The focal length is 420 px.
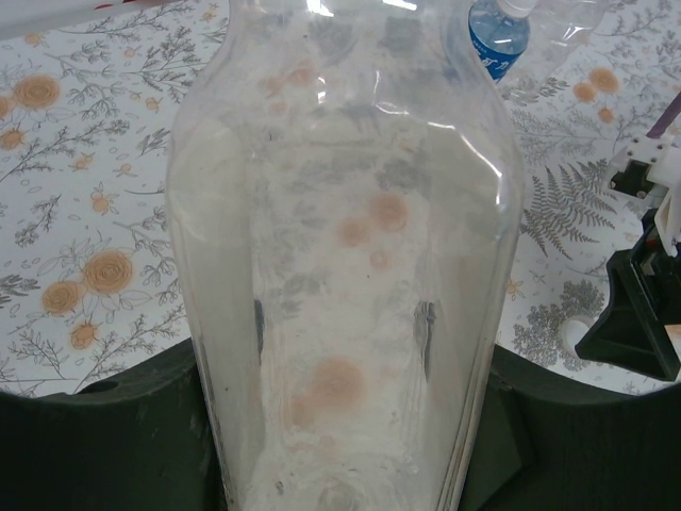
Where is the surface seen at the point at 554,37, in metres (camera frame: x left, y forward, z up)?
(-0.286, 0.539, 0.286)

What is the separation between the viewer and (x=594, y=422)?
0.044 metres

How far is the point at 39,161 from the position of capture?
383 mm

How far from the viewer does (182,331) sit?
13.97 inches

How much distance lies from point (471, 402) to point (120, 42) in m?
0.507

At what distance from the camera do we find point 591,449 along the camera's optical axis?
4.8 centimetres

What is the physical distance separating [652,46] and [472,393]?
0.702 metres

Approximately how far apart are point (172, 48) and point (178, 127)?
106mm

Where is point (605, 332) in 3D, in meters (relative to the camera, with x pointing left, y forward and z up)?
(-0.216, 0.331, -0.061)

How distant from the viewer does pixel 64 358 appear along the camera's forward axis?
0.334m

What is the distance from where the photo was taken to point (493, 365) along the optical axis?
0.283ft

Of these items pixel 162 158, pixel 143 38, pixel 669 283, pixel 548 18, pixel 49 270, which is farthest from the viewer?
pixel 548 18

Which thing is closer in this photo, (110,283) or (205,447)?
(205,447)

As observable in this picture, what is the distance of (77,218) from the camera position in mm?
371

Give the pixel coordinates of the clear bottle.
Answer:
(341, 245)

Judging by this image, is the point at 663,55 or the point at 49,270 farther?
the point at 663,55

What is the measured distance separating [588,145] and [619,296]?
262mm

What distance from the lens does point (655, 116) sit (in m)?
0.521
